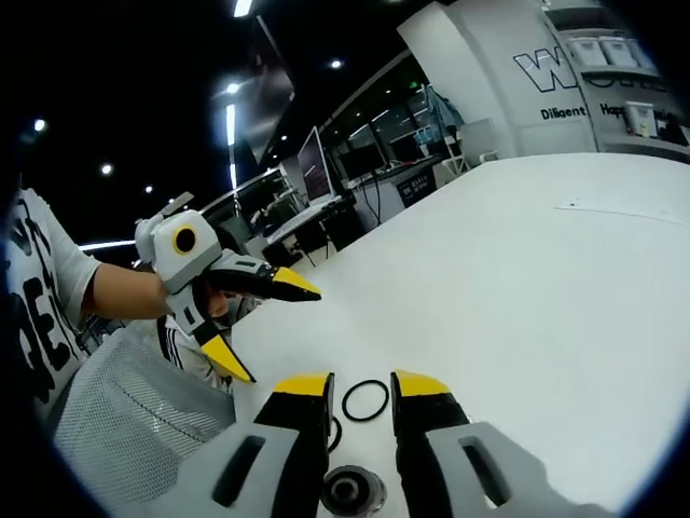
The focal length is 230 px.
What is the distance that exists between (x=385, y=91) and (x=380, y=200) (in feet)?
7.70

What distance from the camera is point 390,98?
291.7 centimetres

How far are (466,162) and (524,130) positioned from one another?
1255 mm

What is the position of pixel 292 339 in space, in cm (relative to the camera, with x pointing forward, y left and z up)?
(31.9, 9.2, -11.1)

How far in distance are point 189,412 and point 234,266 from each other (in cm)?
18.6

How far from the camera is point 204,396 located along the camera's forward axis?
213 mm

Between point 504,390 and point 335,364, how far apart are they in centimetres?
17.4

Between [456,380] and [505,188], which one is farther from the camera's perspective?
[505,188]

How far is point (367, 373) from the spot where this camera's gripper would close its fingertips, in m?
0.09

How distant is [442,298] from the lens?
0.25m

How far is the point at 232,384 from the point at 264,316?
182 mm

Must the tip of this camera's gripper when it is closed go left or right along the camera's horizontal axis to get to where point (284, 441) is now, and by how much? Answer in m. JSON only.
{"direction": "left", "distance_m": 0.025}

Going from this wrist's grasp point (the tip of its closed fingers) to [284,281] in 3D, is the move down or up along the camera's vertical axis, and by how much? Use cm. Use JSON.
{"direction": "up", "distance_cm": 4.7}

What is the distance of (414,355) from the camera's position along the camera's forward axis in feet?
0.66

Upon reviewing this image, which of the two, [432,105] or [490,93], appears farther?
[432,105]

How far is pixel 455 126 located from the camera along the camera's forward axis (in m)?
1.76

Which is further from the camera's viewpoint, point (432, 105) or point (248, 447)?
point (432, 105)

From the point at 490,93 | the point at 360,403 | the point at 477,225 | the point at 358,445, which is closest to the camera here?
the point at 358,445

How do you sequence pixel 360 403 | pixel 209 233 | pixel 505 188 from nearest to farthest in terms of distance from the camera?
pixel 360 403
pixel 209 233
pixel 505 188

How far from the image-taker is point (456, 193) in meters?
0.61

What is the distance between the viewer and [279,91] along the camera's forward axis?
17.91 inches

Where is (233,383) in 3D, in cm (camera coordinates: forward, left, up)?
(27.2, 18.0, -17.7)

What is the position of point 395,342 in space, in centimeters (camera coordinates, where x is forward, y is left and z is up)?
(22.7, -4.2, -8.1)

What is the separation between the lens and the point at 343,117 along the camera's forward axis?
374.2cm

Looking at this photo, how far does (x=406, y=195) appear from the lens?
197.3 cm

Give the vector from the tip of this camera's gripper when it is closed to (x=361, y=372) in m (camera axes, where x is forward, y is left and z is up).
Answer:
(0.083, -0.003, -0.045)

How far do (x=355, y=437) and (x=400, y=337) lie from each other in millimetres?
116
